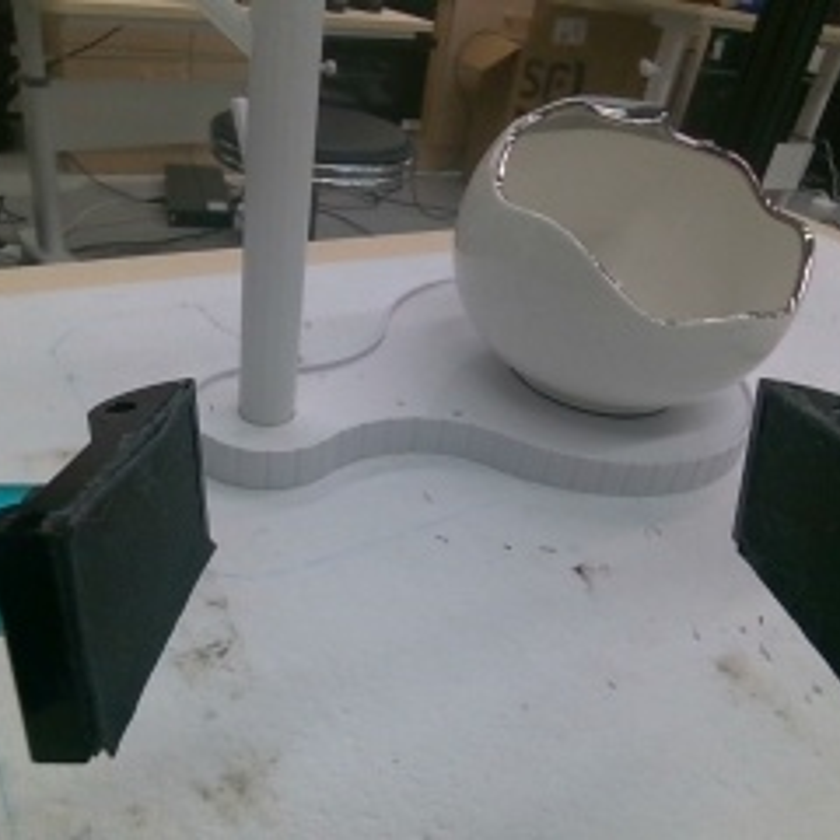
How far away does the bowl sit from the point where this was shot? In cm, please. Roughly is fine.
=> 35
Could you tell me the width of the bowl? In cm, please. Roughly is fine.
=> 12
